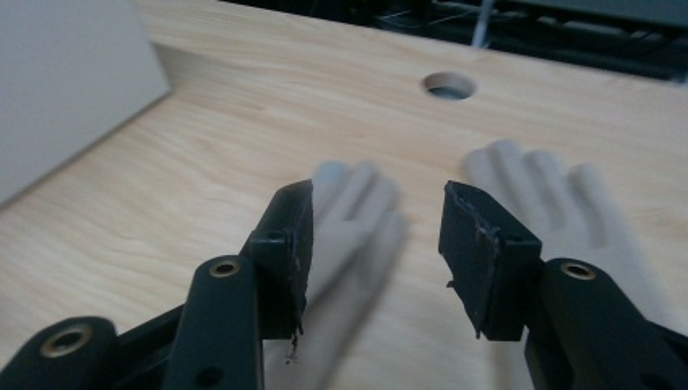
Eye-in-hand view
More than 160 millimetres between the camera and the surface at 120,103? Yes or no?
Yes

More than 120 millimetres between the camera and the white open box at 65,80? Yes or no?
Yes

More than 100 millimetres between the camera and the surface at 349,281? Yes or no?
Yes

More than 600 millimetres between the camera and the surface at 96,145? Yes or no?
No

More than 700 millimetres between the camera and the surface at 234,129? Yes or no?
No

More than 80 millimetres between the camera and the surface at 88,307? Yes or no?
Yes

